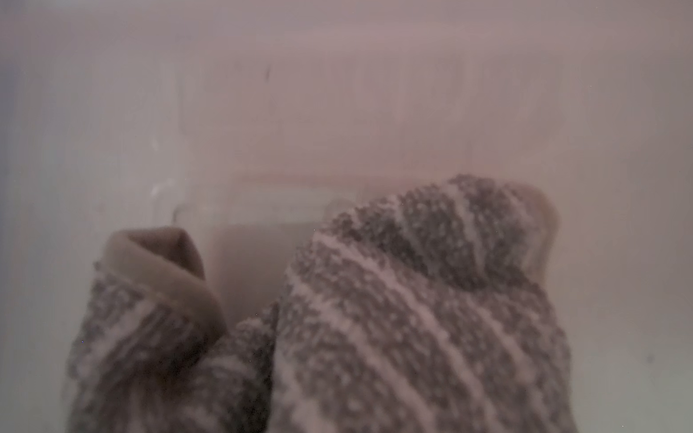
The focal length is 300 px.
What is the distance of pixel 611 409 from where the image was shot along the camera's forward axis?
0.095 m

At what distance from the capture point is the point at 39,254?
4.60 inches

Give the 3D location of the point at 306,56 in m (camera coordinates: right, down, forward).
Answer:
(-0.014, -0.052, 0.102)

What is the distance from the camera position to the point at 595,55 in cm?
9.1

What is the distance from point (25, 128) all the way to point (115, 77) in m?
0.044

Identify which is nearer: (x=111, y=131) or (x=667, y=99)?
(x=667, y=99)

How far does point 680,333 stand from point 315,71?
13.6cm

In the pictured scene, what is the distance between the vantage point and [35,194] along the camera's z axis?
11.7cm

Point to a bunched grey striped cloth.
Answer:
[390,329]

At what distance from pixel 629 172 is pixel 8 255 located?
225 millimetres

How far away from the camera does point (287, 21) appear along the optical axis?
0.102 meters

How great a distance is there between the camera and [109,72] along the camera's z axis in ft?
0.366

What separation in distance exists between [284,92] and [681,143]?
12.3cm

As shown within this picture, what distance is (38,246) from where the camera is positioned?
117 mm

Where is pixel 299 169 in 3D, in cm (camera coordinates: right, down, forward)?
(-1.6, -1.5, 10.3)

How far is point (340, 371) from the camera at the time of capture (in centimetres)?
5.0

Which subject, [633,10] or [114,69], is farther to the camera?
[114,69]
